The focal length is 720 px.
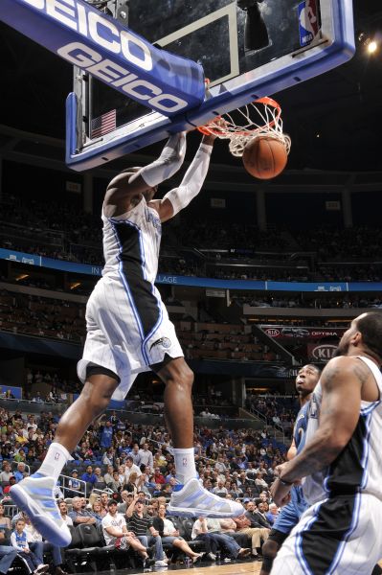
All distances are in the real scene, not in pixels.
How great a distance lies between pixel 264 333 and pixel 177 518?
18268 millimetres

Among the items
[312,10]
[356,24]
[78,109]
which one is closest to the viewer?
[312,10]

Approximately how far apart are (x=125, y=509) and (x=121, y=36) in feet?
27.9

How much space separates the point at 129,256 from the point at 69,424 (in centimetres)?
99

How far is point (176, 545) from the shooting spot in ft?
34.4

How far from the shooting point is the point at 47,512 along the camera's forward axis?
3.31m

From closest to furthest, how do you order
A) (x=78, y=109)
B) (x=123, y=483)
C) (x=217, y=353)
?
(x=78, y=109)
(x=123, y=483)
(x=217, y=353)

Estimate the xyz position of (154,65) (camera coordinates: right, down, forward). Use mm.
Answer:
(-196, -1196, 3859)

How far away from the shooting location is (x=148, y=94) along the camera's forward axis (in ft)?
12.8

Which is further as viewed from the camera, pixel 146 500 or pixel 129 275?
pixel 146 500

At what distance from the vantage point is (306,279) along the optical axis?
102ft

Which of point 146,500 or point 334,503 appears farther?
point 146,500

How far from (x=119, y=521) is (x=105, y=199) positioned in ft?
23.4

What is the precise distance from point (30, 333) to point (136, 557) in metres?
14.6

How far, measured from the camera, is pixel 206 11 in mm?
4254

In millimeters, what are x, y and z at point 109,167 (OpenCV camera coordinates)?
(-3475, -5131, 30547)

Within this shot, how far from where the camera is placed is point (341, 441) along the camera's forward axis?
2.73 m

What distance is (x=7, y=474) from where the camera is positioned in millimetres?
11742

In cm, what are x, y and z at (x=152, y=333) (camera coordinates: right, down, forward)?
(-20, 24, 373)

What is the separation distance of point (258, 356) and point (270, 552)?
2333 cm

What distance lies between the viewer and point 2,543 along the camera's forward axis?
8.98m

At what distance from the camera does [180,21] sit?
4.33 m

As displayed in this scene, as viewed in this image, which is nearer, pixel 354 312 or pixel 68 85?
pixel 68 85
